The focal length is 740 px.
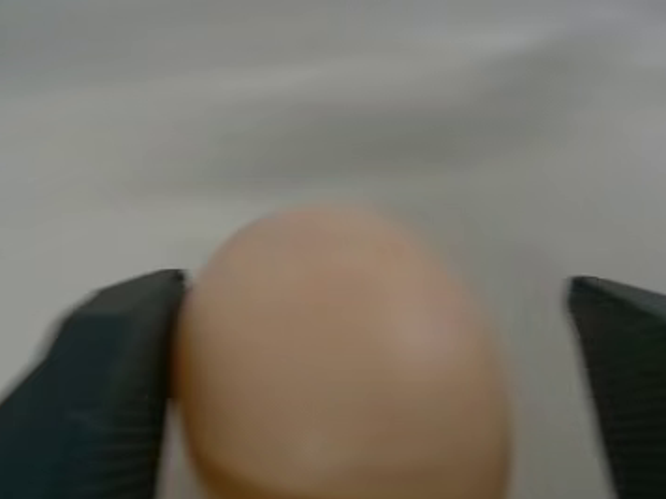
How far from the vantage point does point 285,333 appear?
82mm

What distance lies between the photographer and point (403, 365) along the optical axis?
3.13 inches

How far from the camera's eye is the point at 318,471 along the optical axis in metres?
0.075

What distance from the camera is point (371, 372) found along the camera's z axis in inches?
3.09

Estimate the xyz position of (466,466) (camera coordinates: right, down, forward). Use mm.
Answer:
(14, 23, 79)

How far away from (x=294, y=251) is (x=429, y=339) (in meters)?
0.020

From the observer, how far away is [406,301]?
0.282 feet

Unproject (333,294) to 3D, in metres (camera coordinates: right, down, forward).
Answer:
(0.000, 0.005, 0.085)

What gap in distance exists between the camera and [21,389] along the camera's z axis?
0.068 meters

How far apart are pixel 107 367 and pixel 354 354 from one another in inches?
1.01

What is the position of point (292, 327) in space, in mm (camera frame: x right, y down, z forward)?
(-5, 9, 82)

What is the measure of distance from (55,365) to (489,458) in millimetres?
47

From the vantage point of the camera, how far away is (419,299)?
0.087 metres

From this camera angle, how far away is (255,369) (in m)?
0.081

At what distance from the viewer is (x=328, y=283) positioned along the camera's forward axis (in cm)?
8.6
